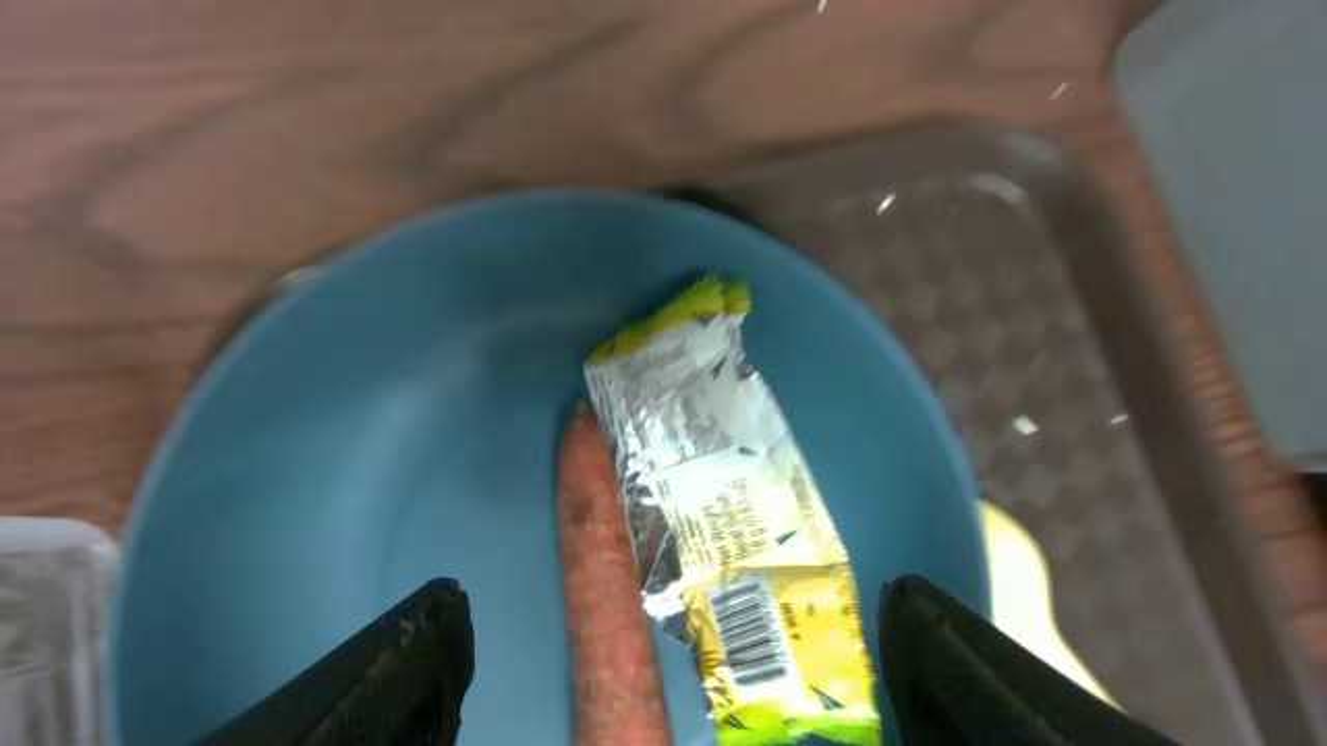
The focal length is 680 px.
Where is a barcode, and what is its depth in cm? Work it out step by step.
Position in the image: (753, 641)
Edge pixels: (736, 583), (764, 682)
Size in pixels = sqrt((764 - 736)**2 + (682 - 583)**2) = 103 px
Physical size ~ 2.6 cm
Distance from the camera = focal length * physical size / size in pixels = 680 * 2.6 / 103 = 17.2 cm
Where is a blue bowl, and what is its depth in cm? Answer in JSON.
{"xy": [347, 483], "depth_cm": 19.1}
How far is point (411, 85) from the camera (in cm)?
23.1
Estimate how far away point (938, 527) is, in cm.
17.2
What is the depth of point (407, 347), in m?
0.19
